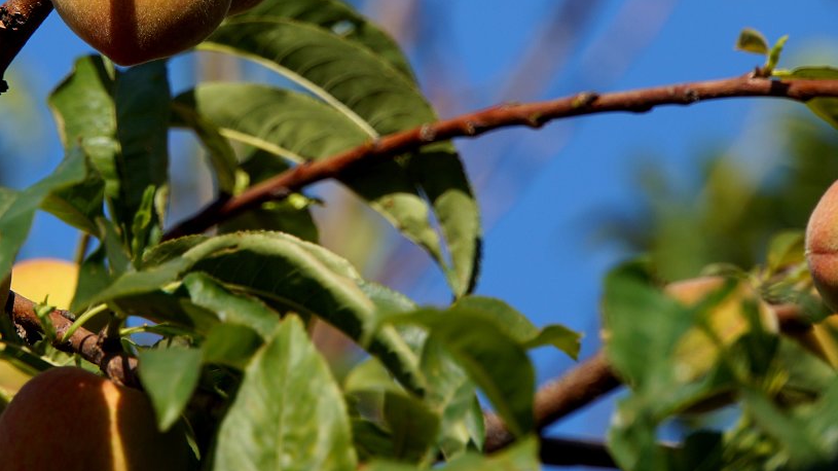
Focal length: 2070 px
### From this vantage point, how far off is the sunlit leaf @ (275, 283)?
63.2 centimeters

